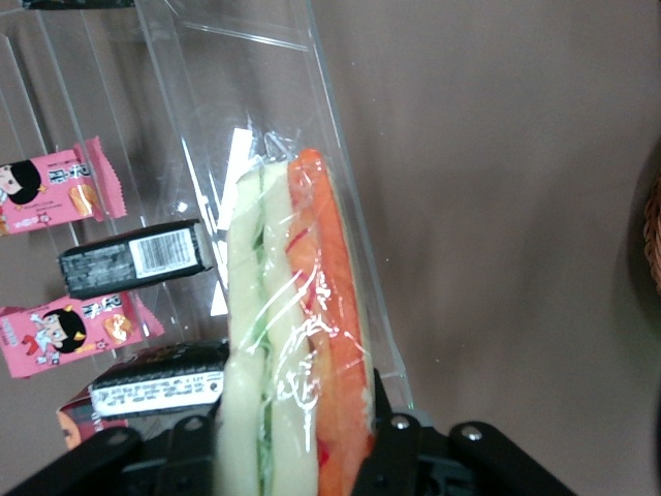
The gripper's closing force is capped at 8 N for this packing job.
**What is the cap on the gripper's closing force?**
8 N

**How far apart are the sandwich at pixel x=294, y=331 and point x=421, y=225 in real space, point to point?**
235 mm.

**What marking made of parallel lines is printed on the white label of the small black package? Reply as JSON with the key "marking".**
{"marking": "barcode"}

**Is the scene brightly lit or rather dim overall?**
Rather dim

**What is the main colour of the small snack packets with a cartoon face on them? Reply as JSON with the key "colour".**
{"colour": "pink"}

